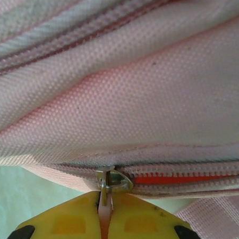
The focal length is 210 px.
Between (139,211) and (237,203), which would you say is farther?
(237,203)

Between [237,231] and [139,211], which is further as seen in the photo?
[237,231]

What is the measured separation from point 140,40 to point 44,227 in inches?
2.51

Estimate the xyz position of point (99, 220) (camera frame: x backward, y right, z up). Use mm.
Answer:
(-68, -7, -33)

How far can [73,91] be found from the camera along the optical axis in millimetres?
68

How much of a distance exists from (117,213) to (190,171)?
3.8cm

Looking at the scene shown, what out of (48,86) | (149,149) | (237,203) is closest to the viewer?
(48,86)

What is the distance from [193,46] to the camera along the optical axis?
0.216 ft

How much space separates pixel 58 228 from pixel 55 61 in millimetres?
53

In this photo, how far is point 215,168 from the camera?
0.091 metres

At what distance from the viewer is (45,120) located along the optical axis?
2.75 inches

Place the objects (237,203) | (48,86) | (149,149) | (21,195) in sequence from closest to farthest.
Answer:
(48,86)
(149,149)
(237,203)
(21,195)

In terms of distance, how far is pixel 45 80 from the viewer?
6.4 centimetres

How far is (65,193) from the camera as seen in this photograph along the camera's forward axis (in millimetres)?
158

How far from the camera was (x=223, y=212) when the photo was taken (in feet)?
0.375

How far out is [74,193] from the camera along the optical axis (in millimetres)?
154

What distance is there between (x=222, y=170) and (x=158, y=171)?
0.088 feet

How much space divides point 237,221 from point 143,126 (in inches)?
3.30

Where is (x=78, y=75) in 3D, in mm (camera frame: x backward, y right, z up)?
(-65, -13, 14)

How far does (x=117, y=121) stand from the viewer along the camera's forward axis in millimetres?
71

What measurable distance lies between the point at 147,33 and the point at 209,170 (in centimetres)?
6.3

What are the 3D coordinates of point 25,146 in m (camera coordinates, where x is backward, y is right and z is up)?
(-0.073, -0.034, -0.010)

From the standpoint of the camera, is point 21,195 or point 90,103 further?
point 21,195
